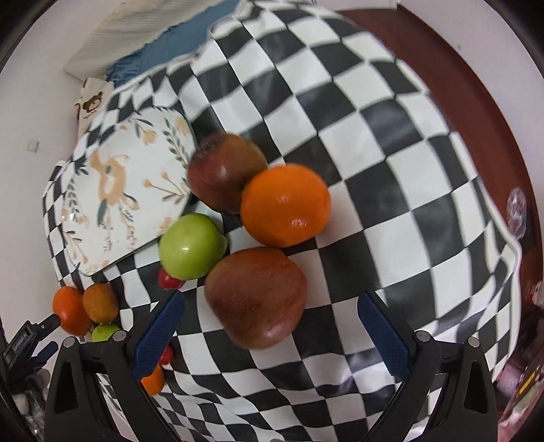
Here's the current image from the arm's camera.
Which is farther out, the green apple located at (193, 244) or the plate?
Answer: The plate
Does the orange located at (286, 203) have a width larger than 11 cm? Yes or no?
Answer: No
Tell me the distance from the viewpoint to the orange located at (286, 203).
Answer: About 12.1 cm
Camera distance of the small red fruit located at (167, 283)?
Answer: About 17.8 cm
